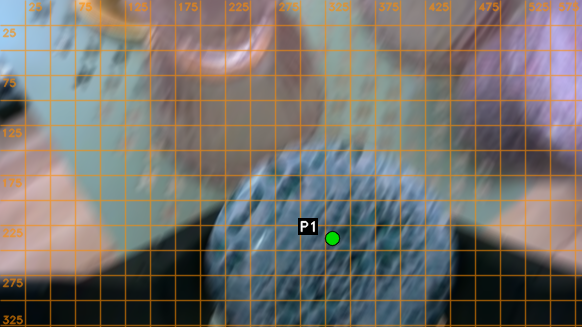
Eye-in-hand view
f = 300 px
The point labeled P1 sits 3.6 centimeters from the gripper's fingertips.
